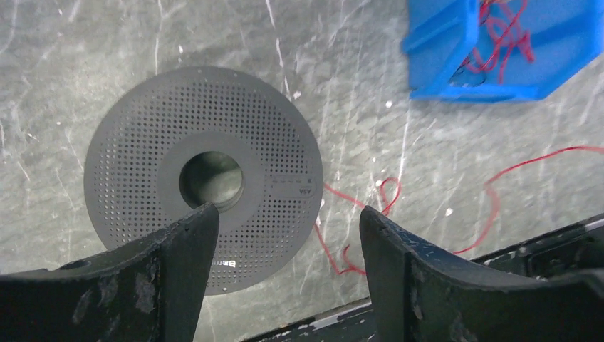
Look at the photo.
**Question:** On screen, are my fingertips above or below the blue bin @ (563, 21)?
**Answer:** Below.

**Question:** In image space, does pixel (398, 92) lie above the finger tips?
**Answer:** Yes.

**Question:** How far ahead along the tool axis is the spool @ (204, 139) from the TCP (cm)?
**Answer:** 10.6 centimetres.

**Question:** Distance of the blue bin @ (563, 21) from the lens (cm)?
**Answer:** 31.7 centimetres.

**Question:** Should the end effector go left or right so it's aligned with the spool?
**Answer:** Left.

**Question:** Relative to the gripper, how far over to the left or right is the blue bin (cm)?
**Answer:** 27.6 centimetres to the right.

